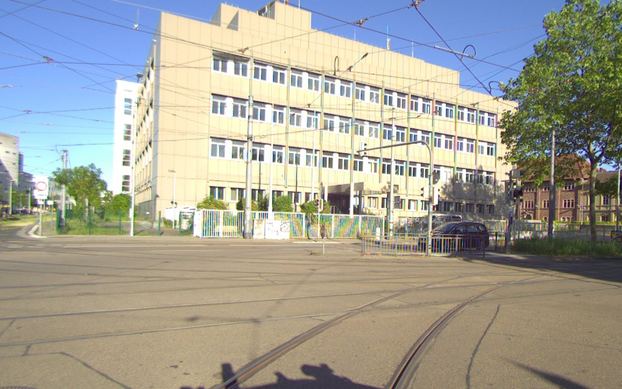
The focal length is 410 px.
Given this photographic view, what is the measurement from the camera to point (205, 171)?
46.5m

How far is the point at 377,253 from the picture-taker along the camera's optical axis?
17364 millimetres

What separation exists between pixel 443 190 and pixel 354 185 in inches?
917

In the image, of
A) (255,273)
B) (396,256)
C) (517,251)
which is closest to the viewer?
(255,273)

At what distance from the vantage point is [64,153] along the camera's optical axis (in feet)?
120

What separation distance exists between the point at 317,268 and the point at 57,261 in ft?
24.0

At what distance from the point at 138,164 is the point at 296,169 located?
89.7ft

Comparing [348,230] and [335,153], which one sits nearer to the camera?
[348,230]

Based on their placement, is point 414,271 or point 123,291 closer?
point 123,291

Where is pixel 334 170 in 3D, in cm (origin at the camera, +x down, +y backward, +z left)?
(-294, -5404, -313)

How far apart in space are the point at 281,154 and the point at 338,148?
313 inches

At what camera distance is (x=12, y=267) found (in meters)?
10.6

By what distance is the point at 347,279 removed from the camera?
10.1 meters

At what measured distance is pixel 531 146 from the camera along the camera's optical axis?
981 inches

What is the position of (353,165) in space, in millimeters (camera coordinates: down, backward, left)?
(-4105, -60935, -6282)

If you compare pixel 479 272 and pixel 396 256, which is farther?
pixel 396 256

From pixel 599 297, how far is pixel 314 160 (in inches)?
1785

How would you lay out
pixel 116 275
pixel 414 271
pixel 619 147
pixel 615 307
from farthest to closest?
1. pixel 619 147
2. pixel 414 271
3. pixel 116 275
4. pixel 615 307

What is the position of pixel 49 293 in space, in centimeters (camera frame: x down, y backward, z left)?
(168, -741, 457)

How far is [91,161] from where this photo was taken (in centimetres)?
3254

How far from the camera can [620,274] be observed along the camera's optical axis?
41.8ft

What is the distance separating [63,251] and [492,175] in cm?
6583

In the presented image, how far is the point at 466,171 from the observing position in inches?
2573
